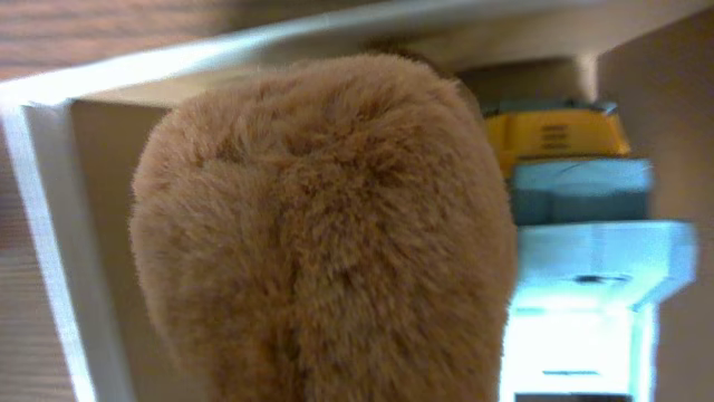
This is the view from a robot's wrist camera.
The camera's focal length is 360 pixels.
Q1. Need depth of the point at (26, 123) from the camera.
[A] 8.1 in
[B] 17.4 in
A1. [A] 8.1 in

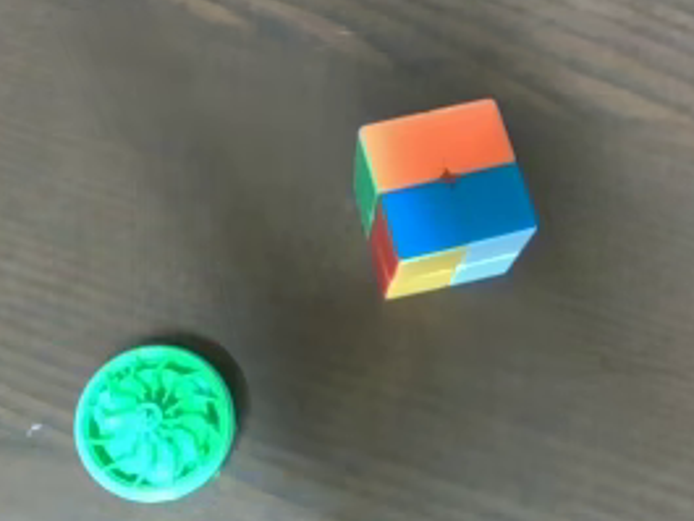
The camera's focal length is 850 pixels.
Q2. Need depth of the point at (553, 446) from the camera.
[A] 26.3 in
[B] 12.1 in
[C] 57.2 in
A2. [B] 12.1 in

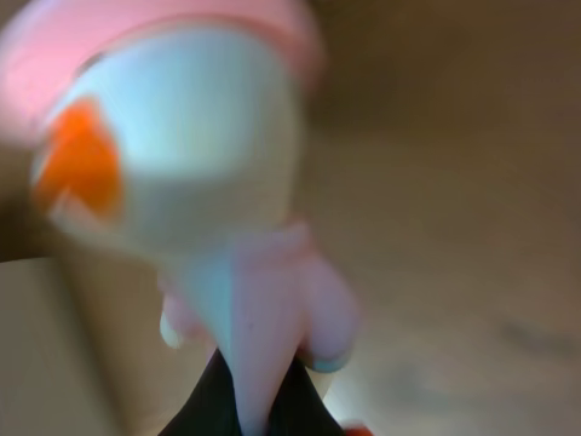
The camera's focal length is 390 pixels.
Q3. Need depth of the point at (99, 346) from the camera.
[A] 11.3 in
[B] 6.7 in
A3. [A] 11.3 in

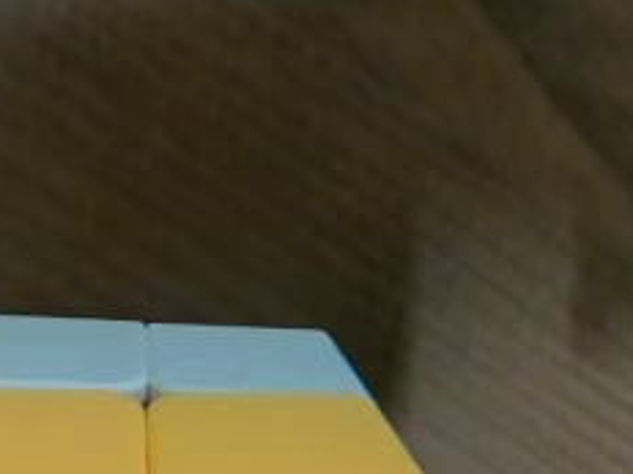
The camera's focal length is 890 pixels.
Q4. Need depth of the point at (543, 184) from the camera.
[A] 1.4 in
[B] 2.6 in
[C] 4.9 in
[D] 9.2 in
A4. [C] 4.9 in

